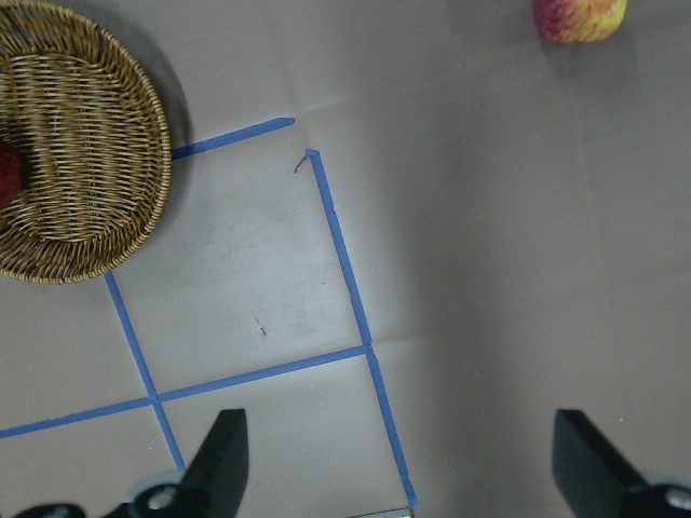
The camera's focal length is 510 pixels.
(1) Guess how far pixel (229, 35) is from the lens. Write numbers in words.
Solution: Forty-five centimetres
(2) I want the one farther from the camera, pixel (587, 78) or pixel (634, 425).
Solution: Pixel (634, 425)
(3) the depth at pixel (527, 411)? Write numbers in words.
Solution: Fifty-three centimetres
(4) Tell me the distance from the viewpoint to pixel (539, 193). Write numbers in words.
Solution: Forty-seven centimetres
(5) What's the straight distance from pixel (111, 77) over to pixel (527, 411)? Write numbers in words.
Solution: Fifty-three centimetres
